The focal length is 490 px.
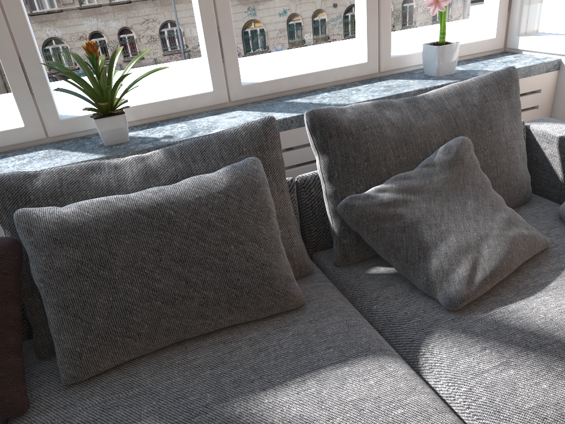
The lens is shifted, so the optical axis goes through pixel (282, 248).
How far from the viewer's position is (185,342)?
1.29m

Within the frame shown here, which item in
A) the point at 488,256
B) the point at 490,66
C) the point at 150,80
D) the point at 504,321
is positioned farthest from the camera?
the point at 150,80

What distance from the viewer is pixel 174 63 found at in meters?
50.5

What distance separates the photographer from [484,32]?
26992 millimetres

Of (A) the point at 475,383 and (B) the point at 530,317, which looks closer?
(A) the point at 475,383

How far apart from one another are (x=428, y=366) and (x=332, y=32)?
166 feet

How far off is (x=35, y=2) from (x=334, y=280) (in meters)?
56.9

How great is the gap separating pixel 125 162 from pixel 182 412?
0.70 m

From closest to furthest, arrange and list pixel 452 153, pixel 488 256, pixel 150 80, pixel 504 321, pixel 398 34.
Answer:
pixel 504 321, pixel 488 256, pixel 452 153, pixel 398 34, pixel 150 80

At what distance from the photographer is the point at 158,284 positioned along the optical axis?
1218 millimetres

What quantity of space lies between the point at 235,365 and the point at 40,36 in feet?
187

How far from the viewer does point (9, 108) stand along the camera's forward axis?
151 ft

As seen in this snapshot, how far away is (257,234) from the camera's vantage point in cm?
131

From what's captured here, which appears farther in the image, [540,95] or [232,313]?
[540,95]

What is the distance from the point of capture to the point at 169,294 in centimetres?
123

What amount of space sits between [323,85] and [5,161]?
49.3 inches

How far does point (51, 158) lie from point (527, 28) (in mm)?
29631

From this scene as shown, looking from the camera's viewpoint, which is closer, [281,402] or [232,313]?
[281,402]

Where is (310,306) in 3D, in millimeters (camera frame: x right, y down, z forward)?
(80, 164, 1380)

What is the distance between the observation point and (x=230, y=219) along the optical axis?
1.28 meters

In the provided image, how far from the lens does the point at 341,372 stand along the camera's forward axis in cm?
114

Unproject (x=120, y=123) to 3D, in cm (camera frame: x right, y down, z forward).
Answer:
(-54, -42, 163)

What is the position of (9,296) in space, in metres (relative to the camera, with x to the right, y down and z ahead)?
(-0.66, 0.12, 1.17)
